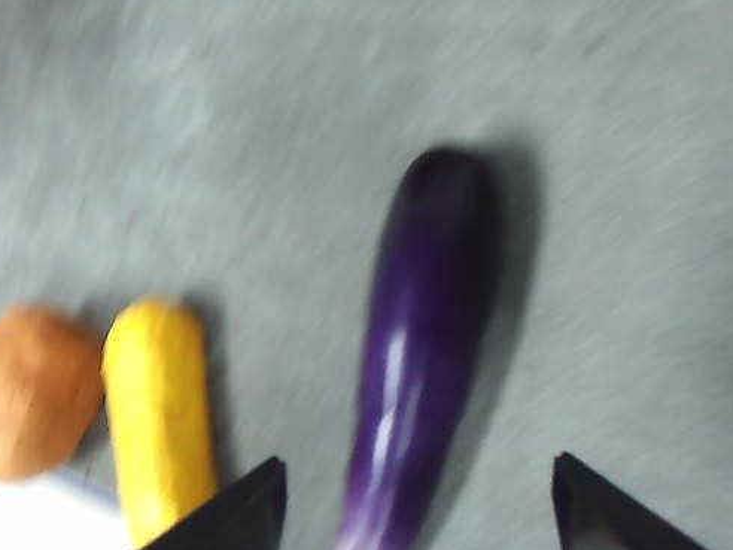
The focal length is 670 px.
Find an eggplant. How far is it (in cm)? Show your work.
Pixel: (438, 261)
Opposite edges: (361, 382), (467, 400)
Size in the image = sqrt((467 - 361)^2 + (400 - 382)^2) = 108 px
Real size: about 4.1 cm
Distance = focal length * real size / size in the image = 670 * 4.1 / 108 = 25.4 cm
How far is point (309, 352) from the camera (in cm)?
31.4
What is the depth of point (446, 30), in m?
0.309
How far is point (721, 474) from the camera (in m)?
0.232
